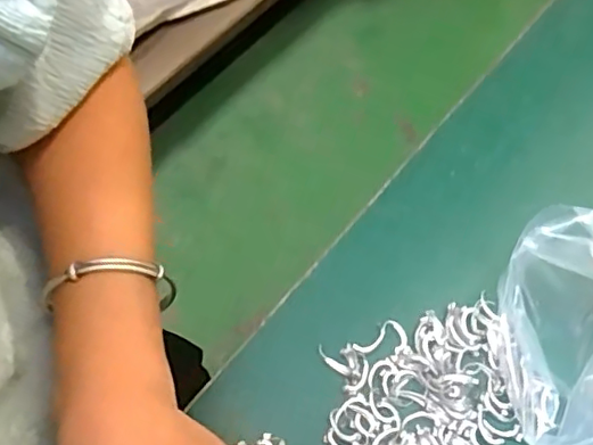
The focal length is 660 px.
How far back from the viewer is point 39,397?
33.0cm

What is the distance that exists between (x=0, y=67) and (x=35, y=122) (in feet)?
0.201

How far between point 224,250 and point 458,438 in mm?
969

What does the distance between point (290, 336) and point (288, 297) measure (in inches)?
0.92

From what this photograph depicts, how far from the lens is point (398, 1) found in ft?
4.593

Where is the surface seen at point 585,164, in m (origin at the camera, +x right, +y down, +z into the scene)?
(0.175, -0.035, 0.391)

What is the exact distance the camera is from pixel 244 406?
332 millimetres

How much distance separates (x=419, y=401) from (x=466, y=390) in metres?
0.025

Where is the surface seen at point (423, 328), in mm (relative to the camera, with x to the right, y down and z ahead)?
(69, 57, 347)

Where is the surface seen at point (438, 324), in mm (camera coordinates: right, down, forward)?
(77, 55, 348)

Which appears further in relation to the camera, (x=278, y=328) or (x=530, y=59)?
(x=530, y=59)

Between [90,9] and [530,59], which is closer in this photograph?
[90,9]

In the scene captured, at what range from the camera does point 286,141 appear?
1312mm

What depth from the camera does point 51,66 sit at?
0.320 meters

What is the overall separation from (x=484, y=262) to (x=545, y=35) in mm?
180

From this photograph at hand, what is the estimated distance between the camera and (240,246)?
126.7 centimetres

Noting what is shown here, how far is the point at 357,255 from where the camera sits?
0.376 m

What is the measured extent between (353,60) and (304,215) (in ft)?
1.120

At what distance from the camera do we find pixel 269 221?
4.190ft

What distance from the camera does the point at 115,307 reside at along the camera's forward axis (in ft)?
1.037

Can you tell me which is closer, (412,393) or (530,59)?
(412,393)
